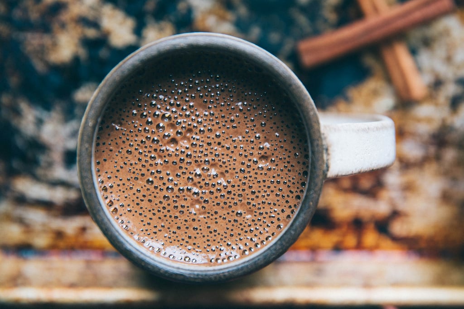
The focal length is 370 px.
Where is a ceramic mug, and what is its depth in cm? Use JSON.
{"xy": [319, 130], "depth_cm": 13.1}
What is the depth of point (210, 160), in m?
0.142
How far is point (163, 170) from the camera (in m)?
0.144
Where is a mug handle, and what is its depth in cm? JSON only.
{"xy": [357, 143], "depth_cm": 13.5}
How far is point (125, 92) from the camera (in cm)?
14.1
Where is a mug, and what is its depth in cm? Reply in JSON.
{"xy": [235, 257], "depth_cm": 14.5}
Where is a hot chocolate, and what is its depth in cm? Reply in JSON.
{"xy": [201, 158], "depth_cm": 14.3}
